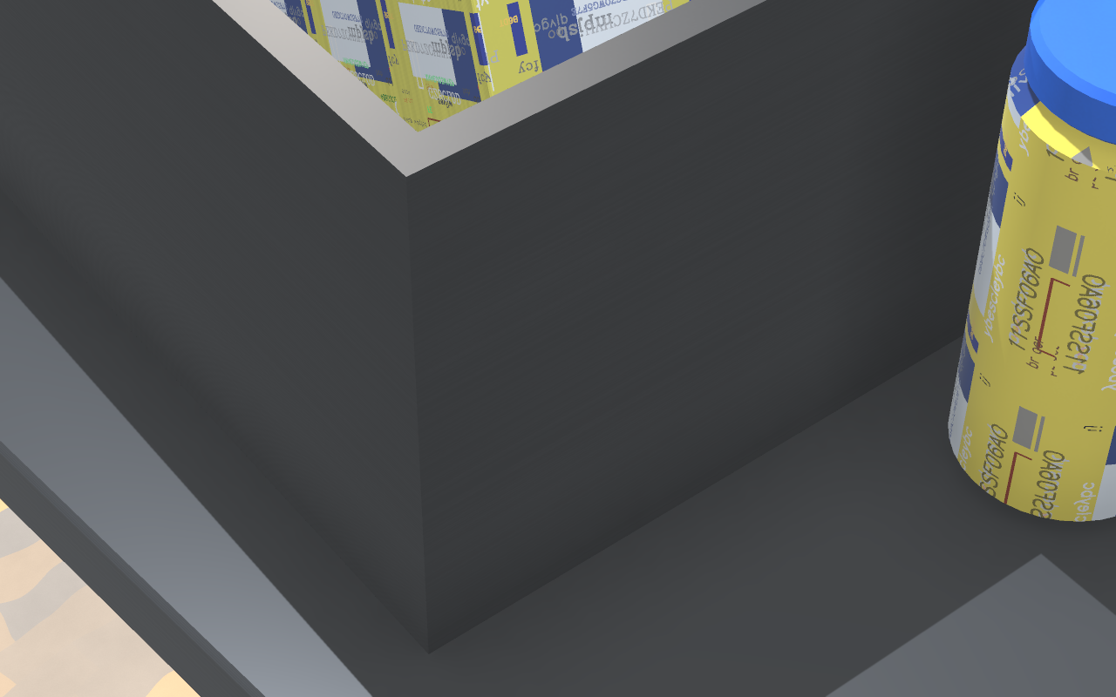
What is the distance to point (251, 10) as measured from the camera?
578mm

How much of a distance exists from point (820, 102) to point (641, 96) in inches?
2.67

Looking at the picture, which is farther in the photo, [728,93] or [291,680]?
[291,680]

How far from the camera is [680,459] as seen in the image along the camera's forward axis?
68.1cm

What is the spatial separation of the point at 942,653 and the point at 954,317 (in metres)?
0.119

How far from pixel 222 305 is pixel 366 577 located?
8.4 cm

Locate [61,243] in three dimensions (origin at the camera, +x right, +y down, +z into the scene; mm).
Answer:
(-154, -32, 760)

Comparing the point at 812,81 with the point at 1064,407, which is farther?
the point at 1064,407

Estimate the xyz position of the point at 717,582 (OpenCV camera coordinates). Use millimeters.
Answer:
(44, 64, 676)

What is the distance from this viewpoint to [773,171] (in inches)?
24.67

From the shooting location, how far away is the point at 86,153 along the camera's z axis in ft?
2.306

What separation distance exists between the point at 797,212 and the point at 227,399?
0.567 ft

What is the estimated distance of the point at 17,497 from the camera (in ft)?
2.357

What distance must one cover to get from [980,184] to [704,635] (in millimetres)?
152

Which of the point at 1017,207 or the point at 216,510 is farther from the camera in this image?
the point at 216,510

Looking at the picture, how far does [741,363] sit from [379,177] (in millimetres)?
159

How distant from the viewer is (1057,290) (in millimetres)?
628

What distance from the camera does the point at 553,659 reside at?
0.657m

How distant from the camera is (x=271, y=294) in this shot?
0.634 meters

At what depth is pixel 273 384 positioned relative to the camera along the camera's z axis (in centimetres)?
66.3

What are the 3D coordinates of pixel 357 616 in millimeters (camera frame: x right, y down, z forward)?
(-54, 73, 666)
